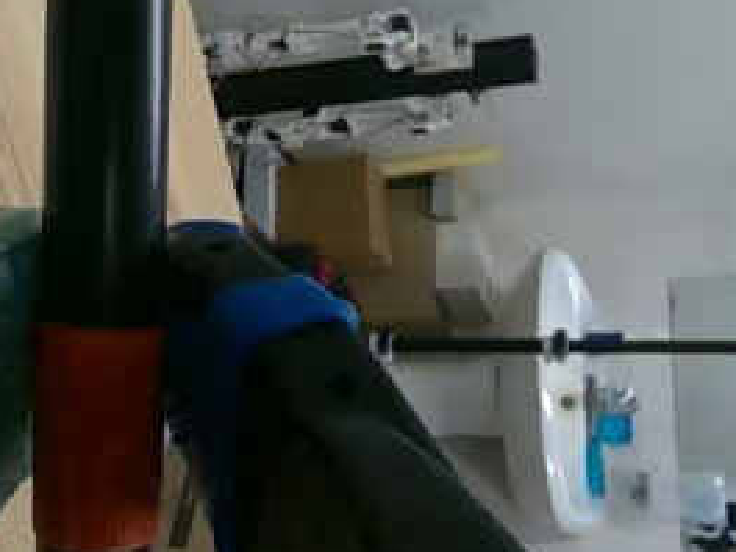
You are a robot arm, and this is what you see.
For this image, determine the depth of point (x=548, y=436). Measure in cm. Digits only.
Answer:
230.1
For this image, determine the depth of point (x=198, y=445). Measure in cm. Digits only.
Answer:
10.2
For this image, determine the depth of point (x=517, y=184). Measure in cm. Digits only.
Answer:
276.6
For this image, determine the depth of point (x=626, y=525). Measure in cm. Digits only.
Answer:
254.0
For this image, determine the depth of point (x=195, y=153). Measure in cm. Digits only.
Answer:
60.8
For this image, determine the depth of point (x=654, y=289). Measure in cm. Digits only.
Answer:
265.2
